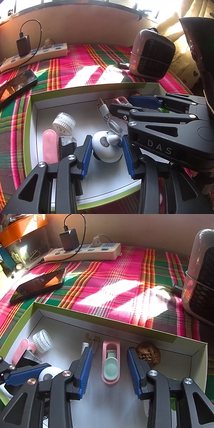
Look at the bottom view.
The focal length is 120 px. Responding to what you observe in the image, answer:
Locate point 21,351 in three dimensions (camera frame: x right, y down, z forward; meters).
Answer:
(-0.111, 0.040, 0.125)

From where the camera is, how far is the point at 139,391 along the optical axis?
0.221ft

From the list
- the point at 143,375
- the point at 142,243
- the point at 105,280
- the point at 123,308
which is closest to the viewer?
the point at 143,375

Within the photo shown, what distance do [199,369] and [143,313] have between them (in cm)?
10.9

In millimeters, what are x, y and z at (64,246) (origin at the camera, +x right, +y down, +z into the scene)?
(-131, -231, 303)

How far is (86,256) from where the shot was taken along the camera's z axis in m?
0.292

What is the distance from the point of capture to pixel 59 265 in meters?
0.317

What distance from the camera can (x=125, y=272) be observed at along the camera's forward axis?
23.9 centimetres

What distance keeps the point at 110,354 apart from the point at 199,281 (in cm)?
13.4

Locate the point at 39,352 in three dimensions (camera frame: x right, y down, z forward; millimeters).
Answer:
(-97, 46, 149)

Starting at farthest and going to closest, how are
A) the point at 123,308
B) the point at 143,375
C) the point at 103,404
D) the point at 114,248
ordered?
the point at 114,248, the point at 123,308, the point at 103,404, the point at 143,375

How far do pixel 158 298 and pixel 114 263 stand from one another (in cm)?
15.0

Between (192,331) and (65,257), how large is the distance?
0.367m

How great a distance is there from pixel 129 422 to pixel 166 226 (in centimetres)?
46.0

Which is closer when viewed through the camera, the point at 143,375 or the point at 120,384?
the point at 143,375

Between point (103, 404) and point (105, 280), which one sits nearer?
point (103, 404)

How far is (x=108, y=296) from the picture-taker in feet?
0.652

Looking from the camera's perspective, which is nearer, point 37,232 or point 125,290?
point 125,290

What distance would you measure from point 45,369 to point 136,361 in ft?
0.310

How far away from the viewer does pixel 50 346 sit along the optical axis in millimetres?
140

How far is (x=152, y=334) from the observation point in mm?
115

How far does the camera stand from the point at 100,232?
361 mm

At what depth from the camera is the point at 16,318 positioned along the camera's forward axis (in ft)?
0.661
